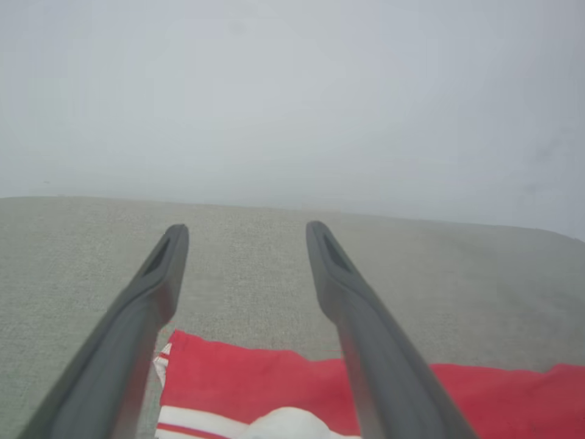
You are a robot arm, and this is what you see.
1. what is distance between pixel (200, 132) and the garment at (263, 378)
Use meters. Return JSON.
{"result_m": 0.476}
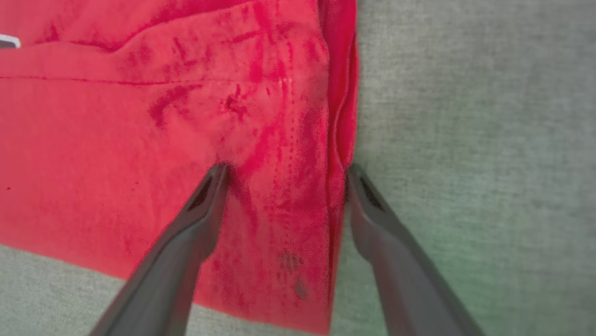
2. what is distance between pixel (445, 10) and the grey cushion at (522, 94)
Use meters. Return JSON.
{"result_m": 0.034}
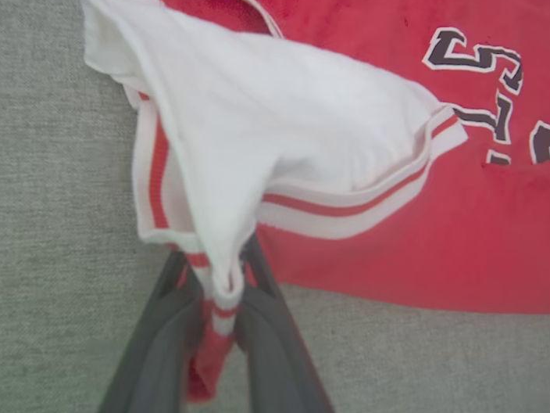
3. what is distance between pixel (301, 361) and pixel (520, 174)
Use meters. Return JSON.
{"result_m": 0.187}
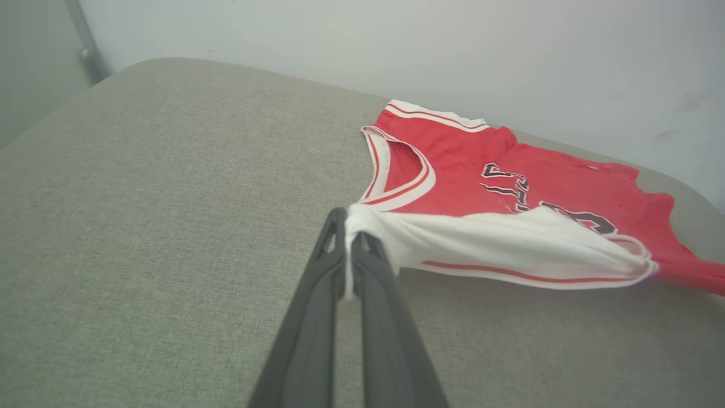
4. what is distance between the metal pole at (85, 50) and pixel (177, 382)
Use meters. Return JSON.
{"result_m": 0.800}
